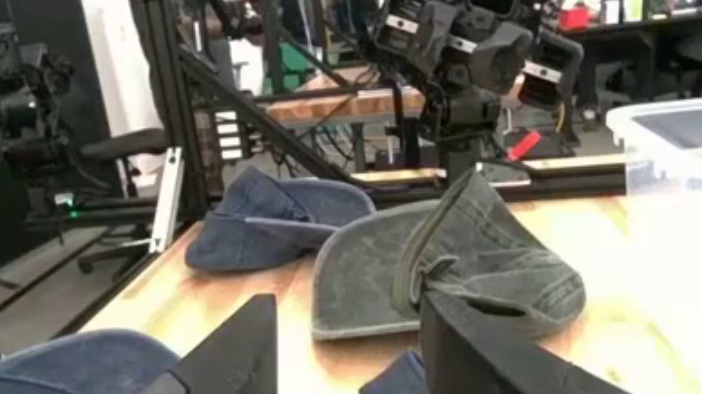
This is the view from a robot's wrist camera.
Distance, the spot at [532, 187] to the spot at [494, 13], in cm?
25.7 centimetres

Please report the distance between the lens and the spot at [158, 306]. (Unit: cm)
57.0 centimetres

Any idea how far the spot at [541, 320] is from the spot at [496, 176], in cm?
37.8 centimetres

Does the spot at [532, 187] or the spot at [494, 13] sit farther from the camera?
the spot at [532, 187]

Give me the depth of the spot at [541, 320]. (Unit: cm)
41.2 centimetres

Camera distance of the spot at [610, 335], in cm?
44.5 centimetres

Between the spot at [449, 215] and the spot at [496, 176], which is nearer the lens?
the spot at [449, 215]

